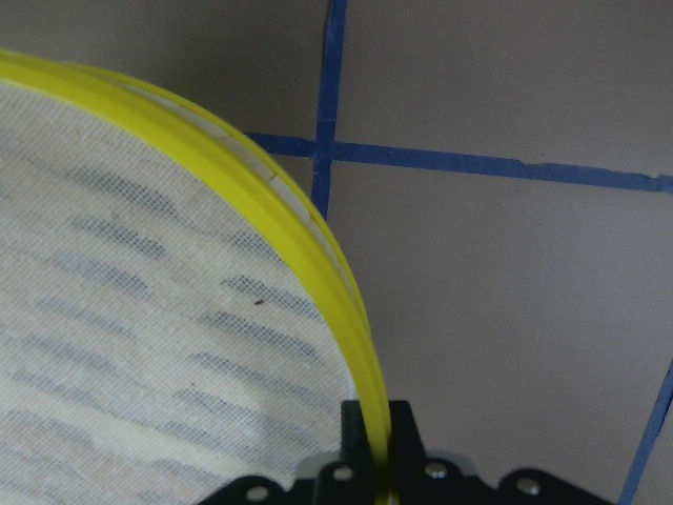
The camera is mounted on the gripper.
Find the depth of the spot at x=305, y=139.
10.3 in
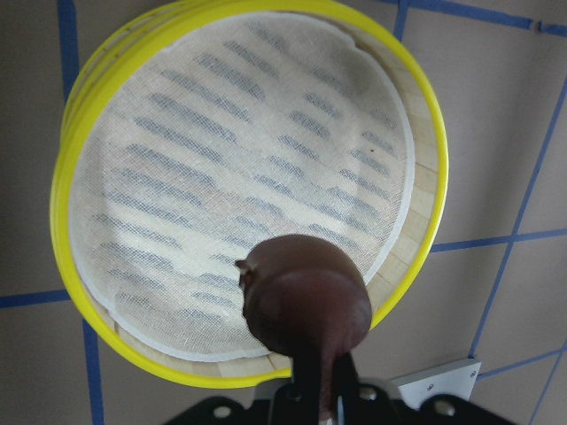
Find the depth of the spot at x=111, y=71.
6.5 in
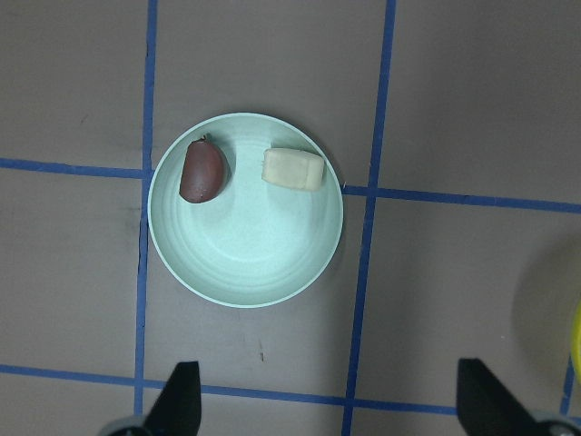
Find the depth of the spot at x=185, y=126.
17.5 in
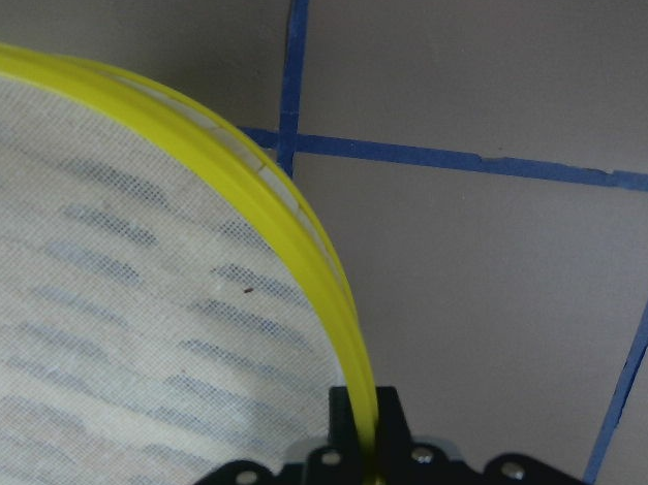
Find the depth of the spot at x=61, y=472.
7.7 in
